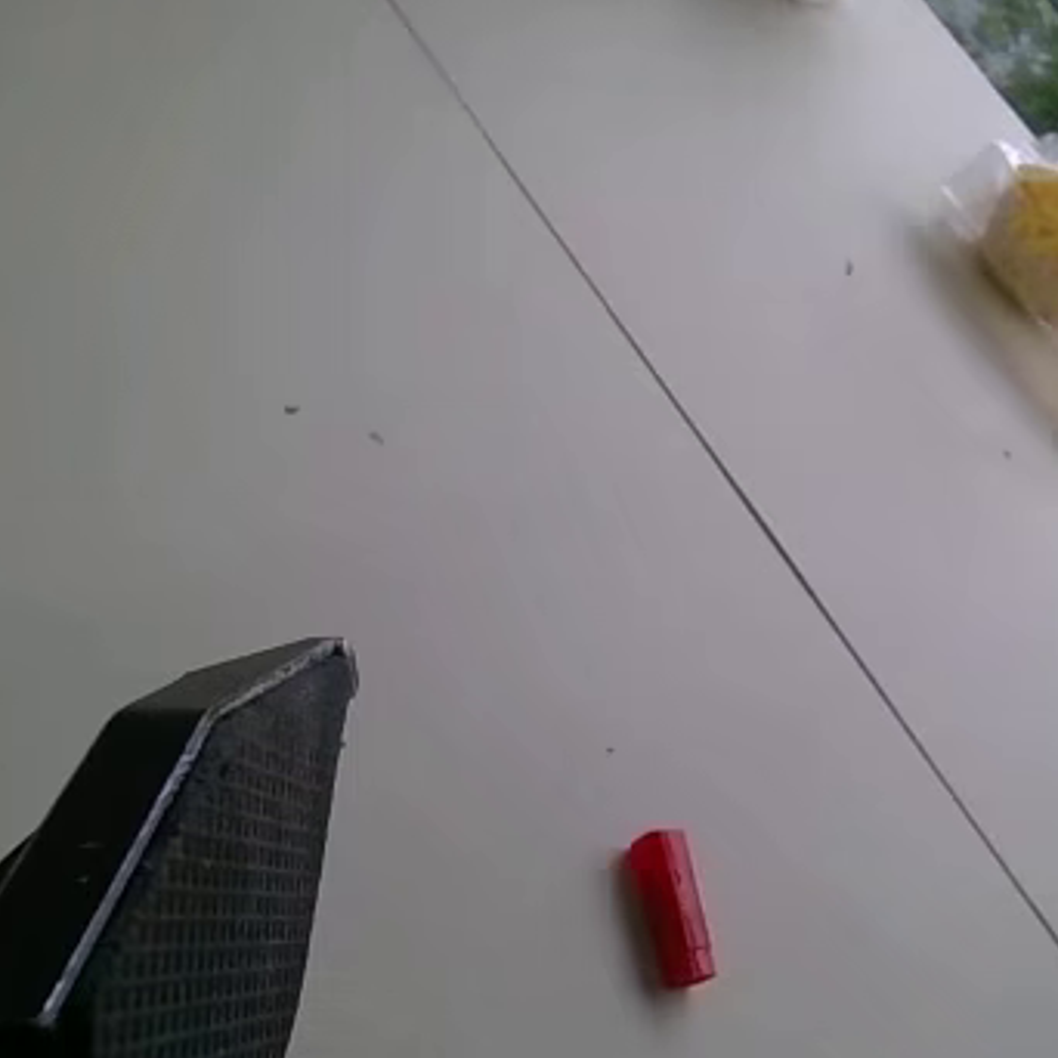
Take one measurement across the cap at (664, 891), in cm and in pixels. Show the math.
Physical span: about 2.8 cm
Opposite edges: (649, 830), (688, 987)
Span in pixels = sqrt((688 - 649)^2 + (987 - 830)^2) = 162 px
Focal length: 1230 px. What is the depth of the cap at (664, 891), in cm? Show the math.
Distance = focal length * physical span / span in pixels = 1230 * 2.8 / 162 = 21.3 cm
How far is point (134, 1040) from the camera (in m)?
0.063
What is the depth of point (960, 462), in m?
0.396
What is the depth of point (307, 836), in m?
0.093
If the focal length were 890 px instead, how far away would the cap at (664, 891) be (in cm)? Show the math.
Distance = focal length * physical span / span in pixels = 890 * 2.8 / 162 = 15.4 cm
